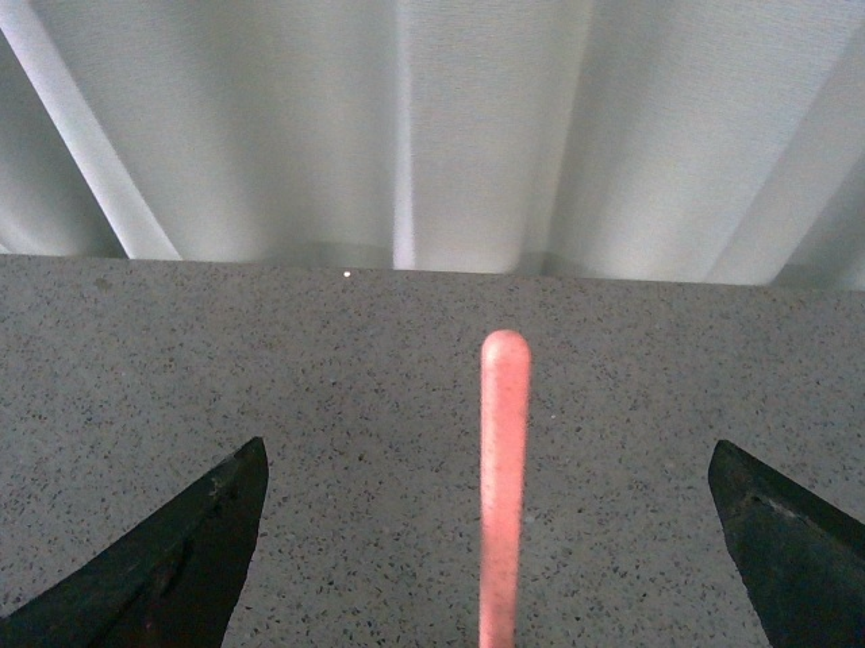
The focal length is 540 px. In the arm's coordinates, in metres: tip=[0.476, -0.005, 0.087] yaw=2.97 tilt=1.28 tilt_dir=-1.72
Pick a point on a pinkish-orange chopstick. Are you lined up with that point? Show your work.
Pinkish-orange chopstick: at (504, 486)
Going straight down, the gripper lands at: (475, 451)
Offset right in the picture ~ 0.005 m
Offset up in the picture ~ -0.009 m
Picture right, in the arm's axes = (cos(yaw), sin(yaw)) = (cos(2.97), sin(2.97)) = (-0.985, 0.171)
Picture up, in the arm's axes = (-sin(yaw), cos(yaw)) = (-0.171, -0.985)
Move = offset right * picture right + offset up * picture up = 0.005 * (-0.985, 0.171) + (-0.009) * (-0.171, -0.985) = (-0.003, 0.010) m
Target = tip + move = (0.476, -0.005) + (-0.003, 0.010) = (0.473, 0.005) m
Distance to move = sqrt((-0.003)**2 + 0.010**2) = 0.010 m
Lined up (within 0.02 m)? 0.010 < 0.02, so yes
